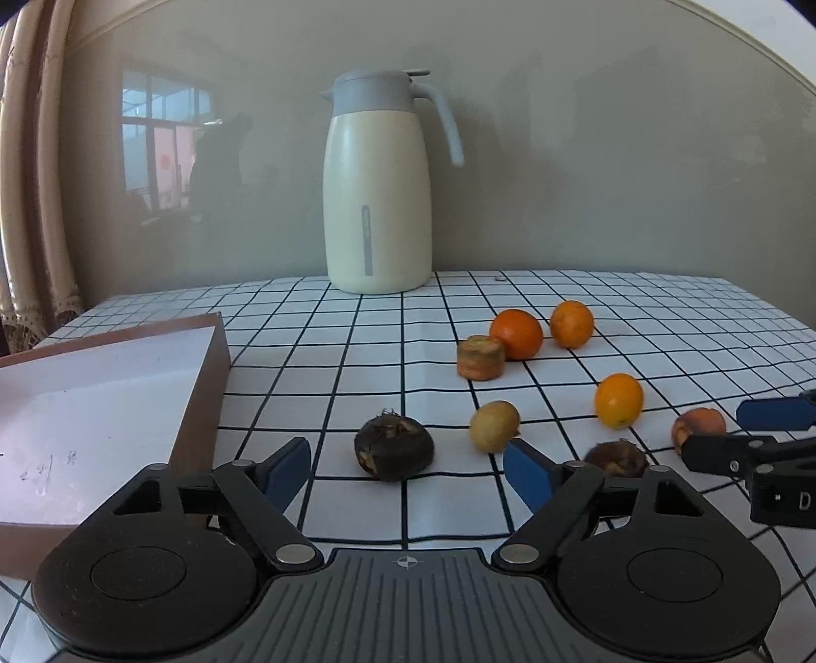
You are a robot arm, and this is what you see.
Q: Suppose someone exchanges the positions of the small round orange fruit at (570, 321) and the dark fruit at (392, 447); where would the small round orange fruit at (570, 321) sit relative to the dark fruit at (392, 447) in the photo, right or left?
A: left
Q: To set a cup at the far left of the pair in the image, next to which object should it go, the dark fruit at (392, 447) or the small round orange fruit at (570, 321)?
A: the dark fruit
